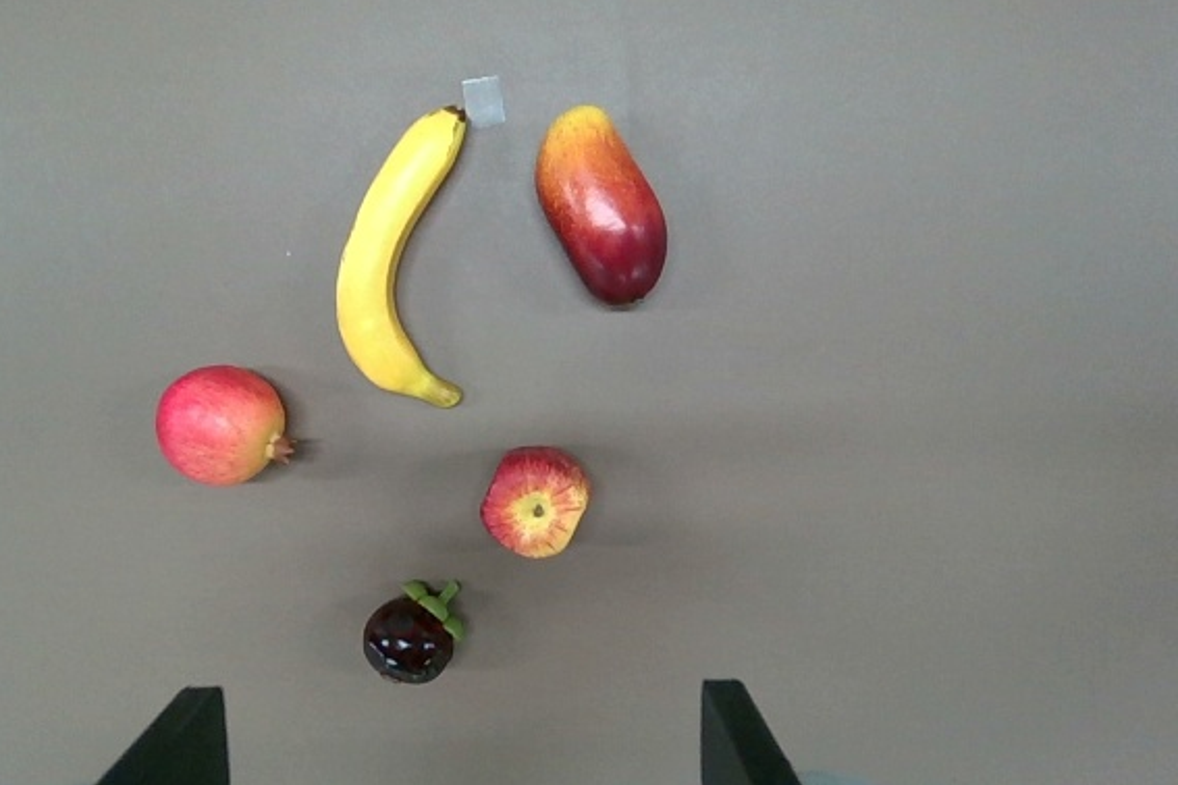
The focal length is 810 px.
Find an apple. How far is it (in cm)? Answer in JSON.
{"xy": [534, 503], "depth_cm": 49.7}
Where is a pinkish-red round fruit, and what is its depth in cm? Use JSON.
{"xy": [219, 424], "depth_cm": 49.0}
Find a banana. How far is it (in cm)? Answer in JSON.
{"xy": [418, 165], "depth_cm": 49.2}
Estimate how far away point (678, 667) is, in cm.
57.7
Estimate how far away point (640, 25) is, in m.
0.503
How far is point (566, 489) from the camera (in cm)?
49.8
